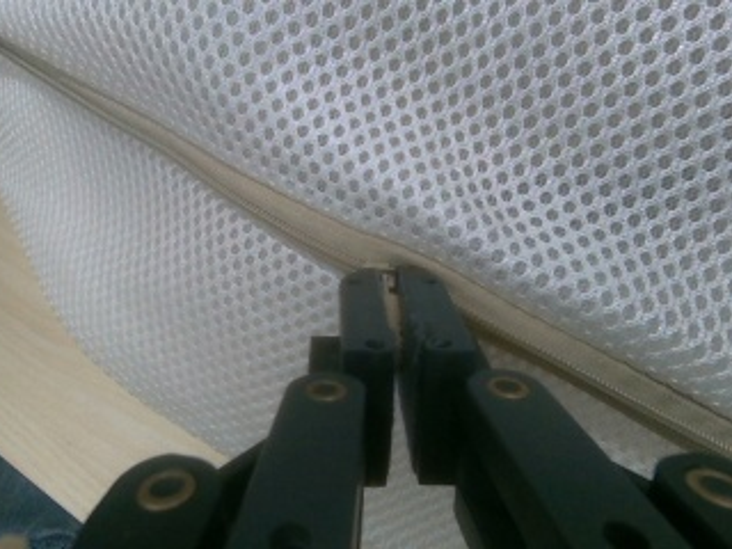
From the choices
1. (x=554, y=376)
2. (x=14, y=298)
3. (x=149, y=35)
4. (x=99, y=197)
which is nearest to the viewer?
(x=554, y=376)

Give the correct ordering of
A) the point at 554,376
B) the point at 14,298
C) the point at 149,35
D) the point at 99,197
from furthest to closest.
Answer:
1. the point at 14,298
2. the point at 99,197
3. the point at 149,35
4. the point at 554,376

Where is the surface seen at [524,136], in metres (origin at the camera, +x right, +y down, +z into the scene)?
(0.030, -0.026, 0.094)

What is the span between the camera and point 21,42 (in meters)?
0.136

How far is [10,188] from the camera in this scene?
180 mm

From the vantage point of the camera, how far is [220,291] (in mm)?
125

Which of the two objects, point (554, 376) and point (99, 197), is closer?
point (554, 376)

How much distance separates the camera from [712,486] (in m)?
0.056

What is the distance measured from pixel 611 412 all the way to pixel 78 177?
168 mm

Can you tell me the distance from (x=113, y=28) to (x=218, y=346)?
0.089m

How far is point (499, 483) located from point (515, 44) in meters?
0.074

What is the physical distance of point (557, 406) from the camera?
0.218 feet

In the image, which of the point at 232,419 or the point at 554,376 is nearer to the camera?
the point at 554,376

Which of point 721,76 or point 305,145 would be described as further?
point 305,145

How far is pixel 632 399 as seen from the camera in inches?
3.93

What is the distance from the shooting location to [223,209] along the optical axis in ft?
0.397

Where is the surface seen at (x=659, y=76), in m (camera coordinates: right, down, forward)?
(0.049, -0.033, 0.086)

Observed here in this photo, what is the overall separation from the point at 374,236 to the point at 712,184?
0.202 ft

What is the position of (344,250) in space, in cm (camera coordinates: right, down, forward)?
(-0.5, -0.5, 11.1)

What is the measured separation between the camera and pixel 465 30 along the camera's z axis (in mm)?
91

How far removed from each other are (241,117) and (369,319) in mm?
59

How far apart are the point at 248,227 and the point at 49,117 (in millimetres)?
101

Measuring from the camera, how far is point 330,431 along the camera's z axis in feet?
0.203
